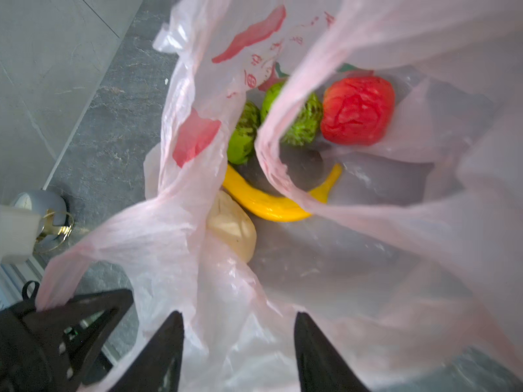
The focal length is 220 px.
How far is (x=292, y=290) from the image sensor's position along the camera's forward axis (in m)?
0.267

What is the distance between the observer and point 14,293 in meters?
0.375

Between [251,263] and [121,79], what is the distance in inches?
15.47

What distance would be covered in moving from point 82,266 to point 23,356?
56 millimetres

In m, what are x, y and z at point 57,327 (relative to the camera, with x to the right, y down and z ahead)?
(-0.146, 0.088, 0.145)

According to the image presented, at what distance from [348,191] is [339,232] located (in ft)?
0.153

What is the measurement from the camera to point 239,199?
10.72 inches

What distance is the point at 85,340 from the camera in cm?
17.2

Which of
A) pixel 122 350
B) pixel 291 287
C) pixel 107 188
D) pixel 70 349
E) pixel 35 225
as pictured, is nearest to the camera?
pixel 35 225

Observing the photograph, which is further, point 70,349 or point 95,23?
point 95,23

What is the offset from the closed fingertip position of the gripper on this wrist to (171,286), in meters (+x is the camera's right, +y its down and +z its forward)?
(-0.064, 0.016, 0.073)

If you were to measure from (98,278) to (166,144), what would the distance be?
32.0 centimetres

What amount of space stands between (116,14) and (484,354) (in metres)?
0.745

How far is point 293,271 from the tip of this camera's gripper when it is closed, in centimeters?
18.4

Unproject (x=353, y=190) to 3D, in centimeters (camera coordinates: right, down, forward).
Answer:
(10.7, -0.7, 26.9)

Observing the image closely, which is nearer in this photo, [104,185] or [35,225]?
[35,225]

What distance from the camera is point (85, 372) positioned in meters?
0.161

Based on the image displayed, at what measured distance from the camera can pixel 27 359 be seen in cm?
12.3

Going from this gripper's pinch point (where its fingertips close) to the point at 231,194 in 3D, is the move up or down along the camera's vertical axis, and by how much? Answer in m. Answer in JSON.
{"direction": "up", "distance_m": 0.053}

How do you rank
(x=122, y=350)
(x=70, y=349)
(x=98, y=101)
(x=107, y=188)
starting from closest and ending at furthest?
(x=70, y=349)
(x=122, y=350)
(x=107, y=188)
(x=98, y=101)

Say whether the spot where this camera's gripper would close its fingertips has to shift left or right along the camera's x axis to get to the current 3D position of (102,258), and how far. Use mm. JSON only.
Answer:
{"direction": "left", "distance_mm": 113}

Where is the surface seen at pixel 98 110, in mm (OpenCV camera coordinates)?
(-311, -152, 393)

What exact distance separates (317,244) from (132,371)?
0.766 feet

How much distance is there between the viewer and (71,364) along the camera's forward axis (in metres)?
0.159

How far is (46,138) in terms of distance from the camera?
1.421ft

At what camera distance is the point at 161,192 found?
15.0cm

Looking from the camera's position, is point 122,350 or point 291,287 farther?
point 122,350
